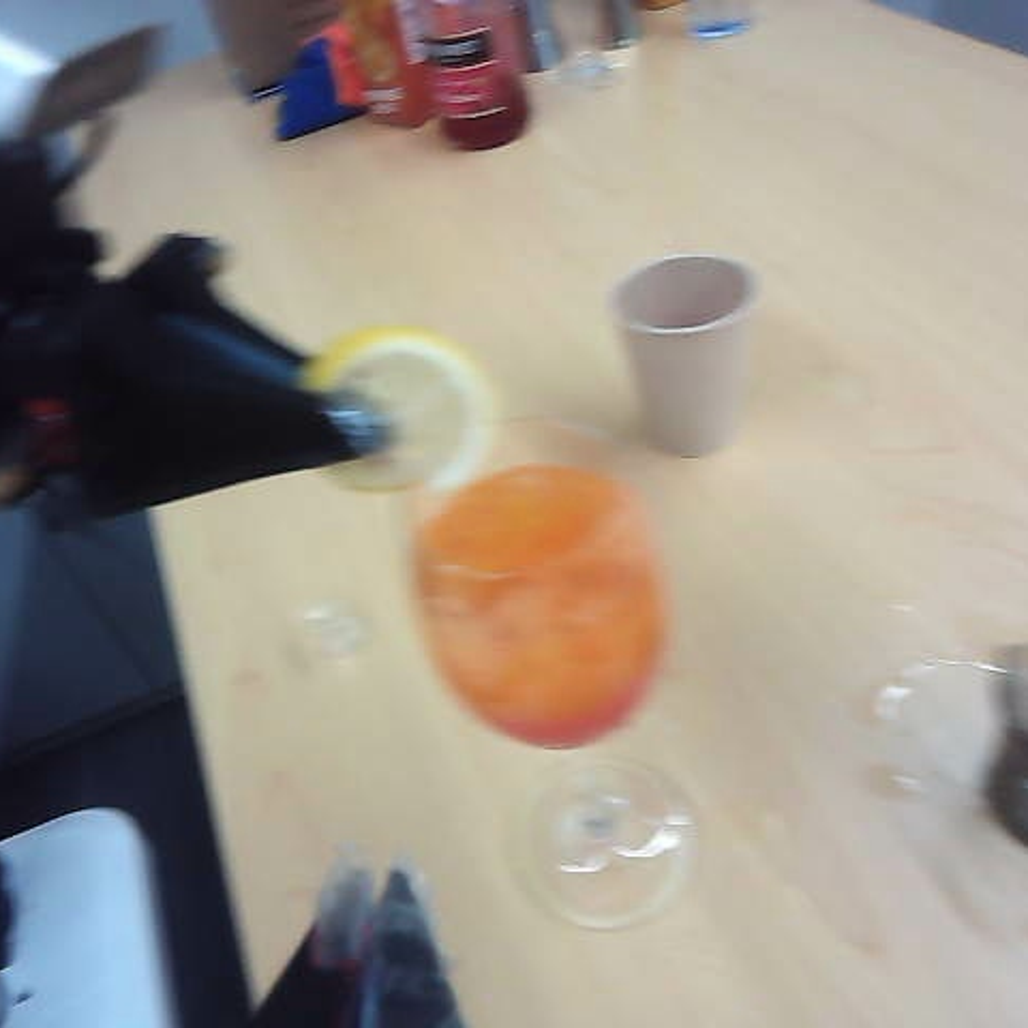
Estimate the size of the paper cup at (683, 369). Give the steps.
Real size ≈ 10.9 cm
Edges: (683, 255), (683, 455)
Size in pixels = 455 − 255 = 200 px
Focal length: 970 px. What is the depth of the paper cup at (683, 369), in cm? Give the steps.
Depth = focal length × real size / size in pixels = 970 × 10.9 / 200 = 52.9 cm
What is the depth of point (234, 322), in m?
0.279
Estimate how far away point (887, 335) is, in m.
0.597
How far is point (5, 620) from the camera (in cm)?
122.4
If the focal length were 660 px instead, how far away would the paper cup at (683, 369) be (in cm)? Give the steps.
Depth = focal length × real size / size in pixels = 660 × 10.9 / 200 = 36.0 cm
